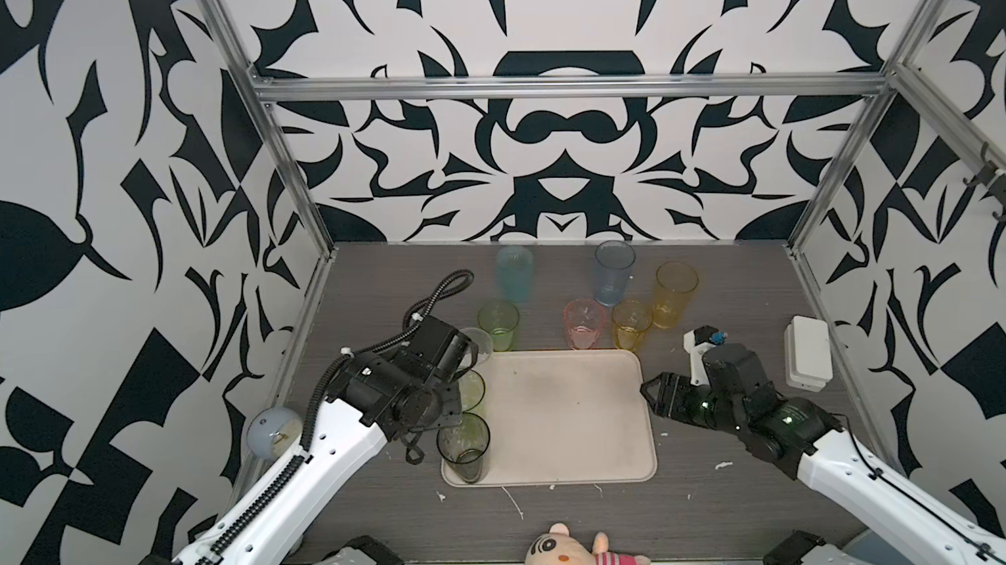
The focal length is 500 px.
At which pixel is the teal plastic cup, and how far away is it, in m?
(514, 262), 1.101 m
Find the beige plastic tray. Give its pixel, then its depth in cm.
(556, 418), 94.8 cm
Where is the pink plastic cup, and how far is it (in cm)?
(584, 319), 98.7 cm
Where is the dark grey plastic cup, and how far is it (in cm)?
(464, 447), 87.5 cm
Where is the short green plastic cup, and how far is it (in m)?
(500, 319), 1.046 m
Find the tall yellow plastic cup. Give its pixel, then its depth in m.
(676, 281), 0.989 m
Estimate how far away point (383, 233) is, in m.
1.269
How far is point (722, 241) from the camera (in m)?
1.294
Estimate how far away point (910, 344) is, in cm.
91.0
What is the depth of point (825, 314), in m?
1.176
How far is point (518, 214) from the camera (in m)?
1.244
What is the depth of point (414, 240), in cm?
128.4
